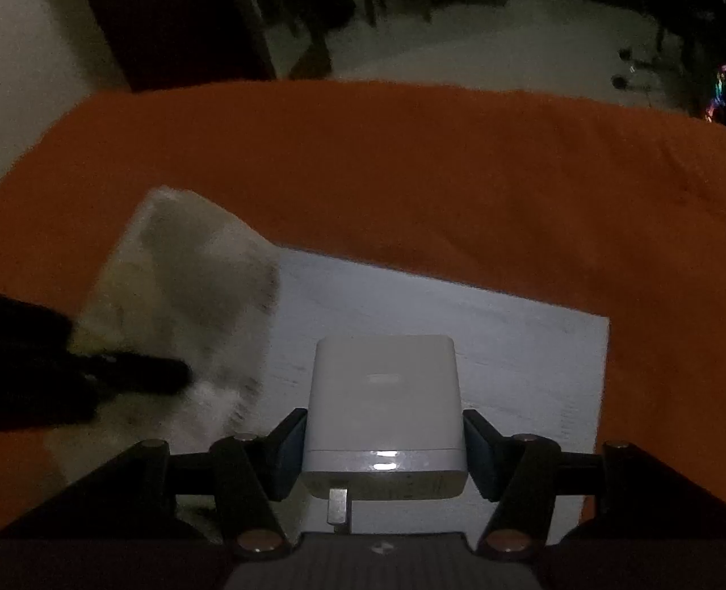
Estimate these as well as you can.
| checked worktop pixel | no checked worktop in this image |
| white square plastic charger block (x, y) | [385, 389] |
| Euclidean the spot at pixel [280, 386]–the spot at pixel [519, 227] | 11.9 inches |
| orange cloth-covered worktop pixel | [445, 179] |
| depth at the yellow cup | not in the image |
